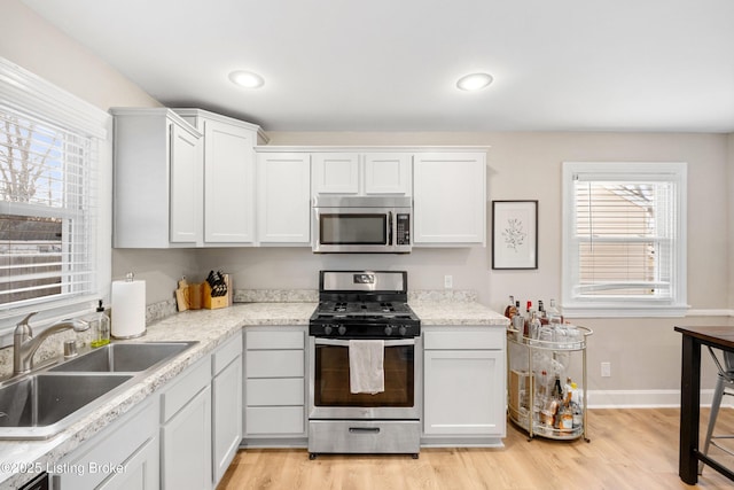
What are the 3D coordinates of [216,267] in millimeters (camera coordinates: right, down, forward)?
(-1331, 202, 2998)

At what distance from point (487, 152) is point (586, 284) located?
1.48 metres

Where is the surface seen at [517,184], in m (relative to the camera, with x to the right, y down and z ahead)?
(1.35, -0.54, 3.03)

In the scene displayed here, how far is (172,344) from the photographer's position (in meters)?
1.72

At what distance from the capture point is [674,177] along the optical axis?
119 inches

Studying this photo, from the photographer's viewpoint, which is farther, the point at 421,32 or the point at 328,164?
the point at 328,164

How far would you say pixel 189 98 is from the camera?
91.8 inches

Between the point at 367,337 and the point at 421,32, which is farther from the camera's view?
the point at 367,337

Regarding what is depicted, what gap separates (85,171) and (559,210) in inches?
135

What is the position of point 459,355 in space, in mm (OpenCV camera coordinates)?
(636, 759, 2340)

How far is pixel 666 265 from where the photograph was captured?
3.06 metres

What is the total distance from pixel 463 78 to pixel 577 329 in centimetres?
196

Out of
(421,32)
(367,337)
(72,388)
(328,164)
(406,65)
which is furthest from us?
(328,164)

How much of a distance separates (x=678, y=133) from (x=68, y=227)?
4.58 metres

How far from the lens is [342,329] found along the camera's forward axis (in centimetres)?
228

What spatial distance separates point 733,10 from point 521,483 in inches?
102

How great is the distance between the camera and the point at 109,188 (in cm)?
191

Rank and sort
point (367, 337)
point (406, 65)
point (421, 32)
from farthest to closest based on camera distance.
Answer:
point (367, 337) → point (406, 65) → point (421, 32)

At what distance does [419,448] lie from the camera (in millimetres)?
2291

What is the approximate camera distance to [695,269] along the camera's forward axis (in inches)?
120

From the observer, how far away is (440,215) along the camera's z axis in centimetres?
274

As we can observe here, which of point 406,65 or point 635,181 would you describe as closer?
point 406,65

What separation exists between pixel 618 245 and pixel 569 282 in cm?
57
